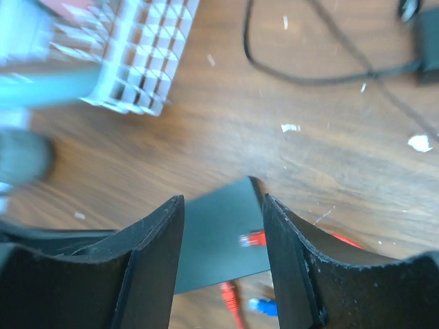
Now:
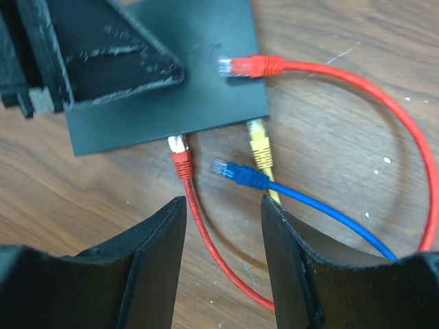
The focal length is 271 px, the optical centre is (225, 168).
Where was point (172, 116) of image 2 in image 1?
[218, 269]
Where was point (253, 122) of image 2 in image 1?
hidden
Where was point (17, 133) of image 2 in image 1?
hidden
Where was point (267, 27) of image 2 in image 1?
hidden
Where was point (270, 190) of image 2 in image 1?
hidden
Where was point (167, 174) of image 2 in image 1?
[221, 306]
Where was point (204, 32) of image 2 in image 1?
[230, 216]
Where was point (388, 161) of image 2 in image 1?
hidden
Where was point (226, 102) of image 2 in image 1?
[251, 259]
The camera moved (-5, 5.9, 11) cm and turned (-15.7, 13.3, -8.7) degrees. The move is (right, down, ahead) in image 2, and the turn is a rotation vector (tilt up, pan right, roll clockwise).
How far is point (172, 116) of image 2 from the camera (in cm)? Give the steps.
In image 1: (218, 269)
Lens distortion: small
With the camera's turn undone = (218, 269) rotated by (15.7, -13.3, 8.7) degrees = (146, 186)
Parallax in y = 186 - 116 = 70 px
Pixels from centre = 186 - 168 = 18 px
Depth = (focal length · move down - pixels from centre · move ahead) / parallax = (271 · 5.9 - 18 · 11) / 70 = (1598.9 - 198) / 70 = 1400.9 / 70 = 20.0 cm
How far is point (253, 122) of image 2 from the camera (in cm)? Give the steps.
In image 1: hidden, so can't triangulate
Depth by eye ≈ 19.1 cm
